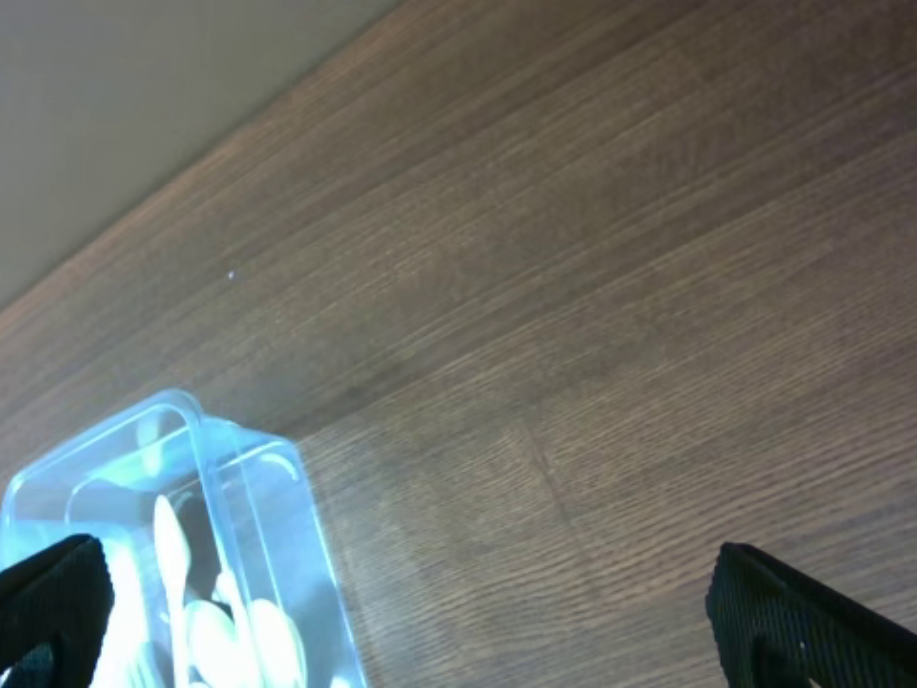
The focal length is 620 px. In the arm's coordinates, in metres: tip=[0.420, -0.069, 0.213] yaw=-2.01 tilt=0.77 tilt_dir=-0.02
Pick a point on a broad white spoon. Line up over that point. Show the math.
Broad white spoon: pixel (170, 537)
Spot straight below the gripper: (582, 529)
Error right in the image ≈ -0.246 m
Error up in the image ≈ -0.010 m
Image right, in the arm's axes = (cos(yaw), sin(yaw)) = (cos(-2.01), sin(-2.01)) = (-0.425, -0.905)
Image up, in the arm's axes = (-sin(yaw), cos(yaw)) = (0.905, -0.425)
Move = error right × image right + error up × image up = -0.246 × (-0.425, -0.905) + (-0.010) × (0.905, -0.425) = (0.095, 0.227) m
Target = tip + move = (0.420, -0.069) + (0.095, 0.227) = (0.515, 0.158) m
Distance to move = √(0.095² + 0.227²) = 0.246 m
Lined up already (within 0.02 m)? 0.246 ≥ 0.02, so no
